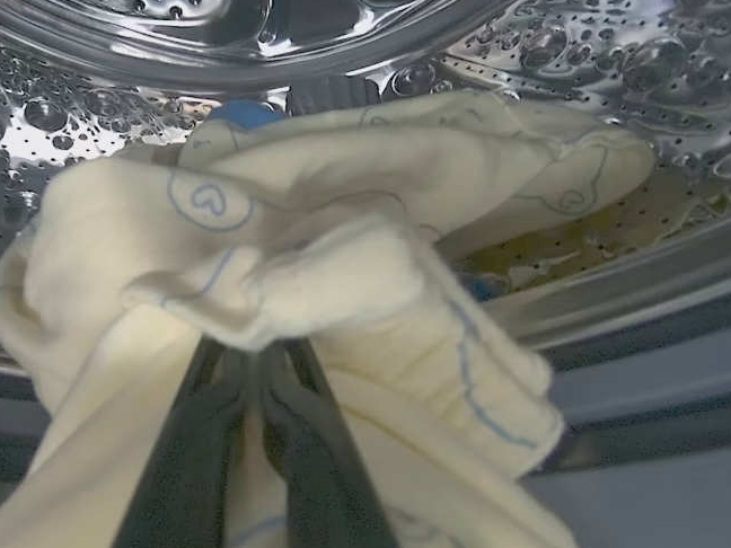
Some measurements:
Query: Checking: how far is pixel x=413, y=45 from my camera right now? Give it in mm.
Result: Seen from the camera, pixel x=413, y=45 lies at a depth of 361 mm.
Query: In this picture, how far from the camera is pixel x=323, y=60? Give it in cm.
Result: Looking through the camera, pixel x=323, y=60 is about 36.3 cm away.
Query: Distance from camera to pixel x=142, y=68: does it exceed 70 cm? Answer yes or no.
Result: No.
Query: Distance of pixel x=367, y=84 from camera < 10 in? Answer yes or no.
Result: No.
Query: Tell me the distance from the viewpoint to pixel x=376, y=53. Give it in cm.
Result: The camera is separated from pixel x=376, y=53 by 36.3 cm.
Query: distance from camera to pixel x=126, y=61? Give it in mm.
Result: The range from the camera to pixel x=126, y=61 is 335 mm.
